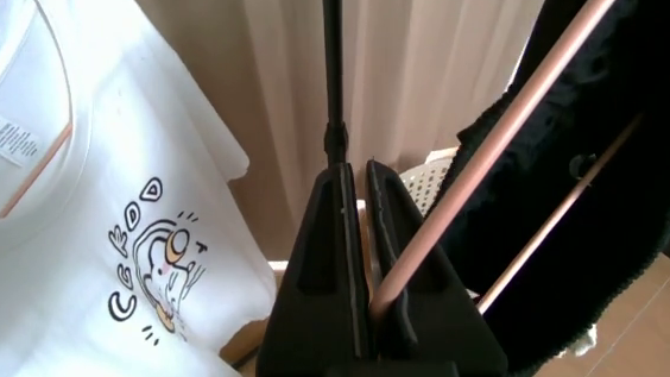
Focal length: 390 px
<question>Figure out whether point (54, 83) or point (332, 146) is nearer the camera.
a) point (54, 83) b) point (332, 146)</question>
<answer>a)</answer>
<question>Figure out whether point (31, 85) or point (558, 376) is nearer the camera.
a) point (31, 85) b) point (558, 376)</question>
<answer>a)</answer>
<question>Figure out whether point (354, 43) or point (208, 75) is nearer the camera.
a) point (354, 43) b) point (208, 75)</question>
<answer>b)</answer>
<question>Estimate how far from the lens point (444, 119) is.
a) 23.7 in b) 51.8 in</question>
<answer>b)</answer>
